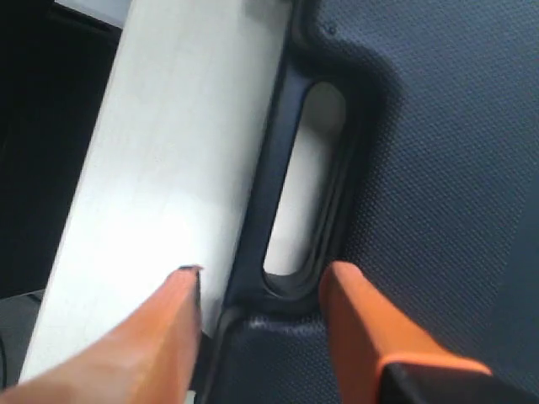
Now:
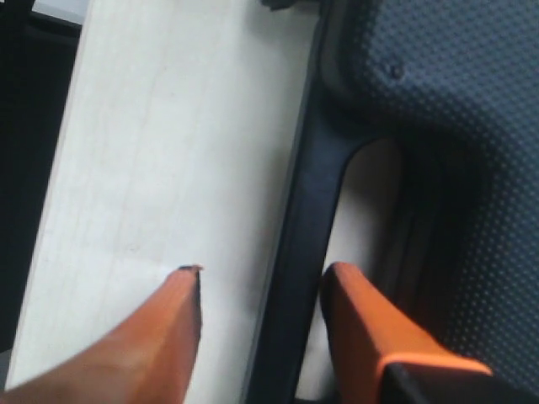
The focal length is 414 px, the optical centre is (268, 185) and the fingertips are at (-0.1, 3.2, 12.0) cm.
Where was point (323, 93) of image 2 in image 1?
[292, 46]
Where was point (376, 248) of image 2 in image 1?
[325, 175]
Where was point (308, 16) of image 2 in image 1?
[285, 4]
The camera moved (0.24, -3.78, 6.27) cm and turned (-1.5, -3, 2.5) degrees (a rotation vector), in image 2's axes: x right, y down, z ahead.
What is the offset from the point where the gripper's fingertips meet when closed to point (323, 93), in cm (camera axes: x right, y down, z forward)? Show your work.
Match in image 1: (292, 46)
Lens distortion: small
With the camera's turn undone = (292, 46) rotated by (1.5, 3, -2.5) degrees = (308, 32)
Disparity in y = 32 - 93 = -61 px
Pixels from centre = 32 - 185 = -153 px
Depth = (focal length * move down - pixels from centre * move ahead) / disparity = (414 * (-3.78) - (-153) * 6.27) / (-61) = (-1564.92 - (-959.31)) / (-61) = -605.61 / (-61) = 9.9 cm
Right of the camera = (x - centre x) * depth / focal length = (323 - 268) * 9.9 / 414 = 1.3 cm
Down from the camera = (y - centre y) * depth / focal length = (93 - 185) * 9.9 / 414 = -2.2 cm
From the fingertips = (right, down, depth) - fingertips = (1.3, -2.2, 9.9) - (-0.1, 3.2, 12.0) = (1.4, -5.4, -2.1) cm
Between the fingers? no
